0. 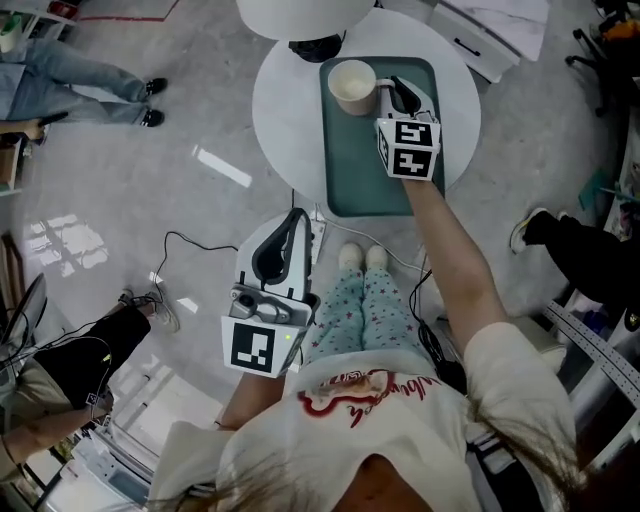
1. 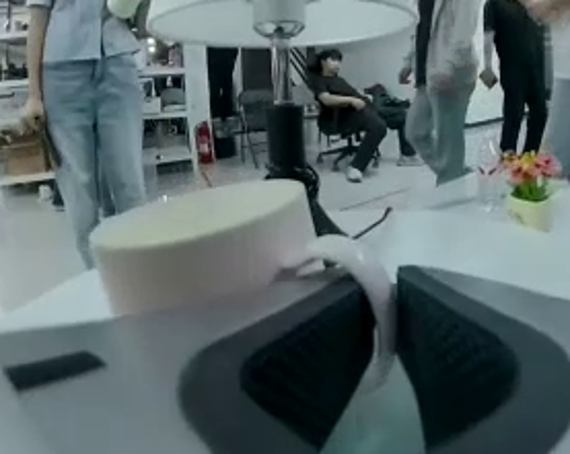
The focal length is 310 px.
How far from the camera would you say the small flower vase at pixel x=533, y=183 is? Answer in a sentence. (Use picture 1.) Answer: Relative to the camera, the small flower vase at pixel x=533, y=183 sits at a depth of 63 centimeters.
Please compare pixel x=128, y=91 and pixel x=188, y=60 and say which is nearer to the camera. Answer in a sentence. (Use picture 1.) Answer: Pixel x=128, y=91 and pixel x=188, y=60 differ in depth, and the closer of them is pixel x=128, y=91.
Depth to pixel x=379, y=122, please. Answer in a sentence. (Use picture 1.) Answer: From where the picture was taken, pixel x=379, y=122 is about 250 centimeters away.
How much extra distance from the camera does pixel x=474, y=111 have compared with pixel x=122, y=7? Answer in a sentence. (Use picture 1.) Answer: How much farther pixel x=474, y=111 is than pixel x=122, y=7 from the camera: 345 centimeters.
